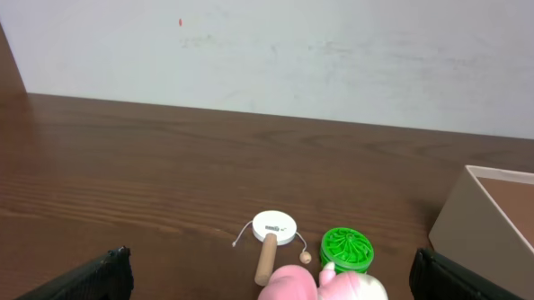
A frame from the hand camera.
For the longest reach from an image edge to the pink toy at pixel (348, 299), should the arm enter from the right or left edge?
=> left
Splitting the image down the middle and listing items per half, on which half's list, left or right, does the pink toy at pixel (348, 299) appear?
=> right
